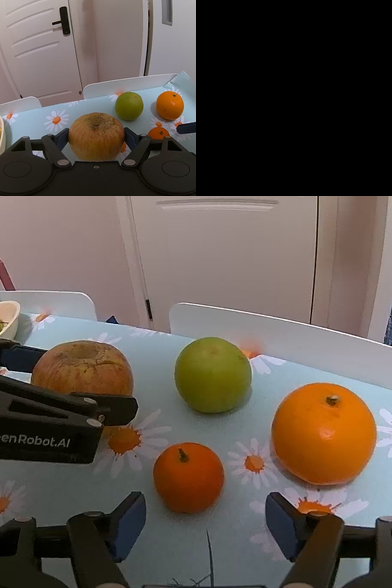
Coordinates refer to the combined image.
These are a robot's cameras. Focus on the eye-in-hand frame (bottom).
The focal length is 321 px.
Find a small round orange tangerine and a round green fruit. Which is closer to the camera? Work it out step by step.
Small round orange tangerine: at (188, 475), depth ≈ 15.8 cm
Round green fruit: at (213, 375), depth ≈ 19.6 cm
Depths: 15.8 < 19.6
Closer: small round orange tangerine
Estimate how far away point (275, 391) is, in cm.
23.3
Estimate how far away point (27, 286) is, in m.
0.901
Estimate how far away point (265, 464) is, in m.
0.190
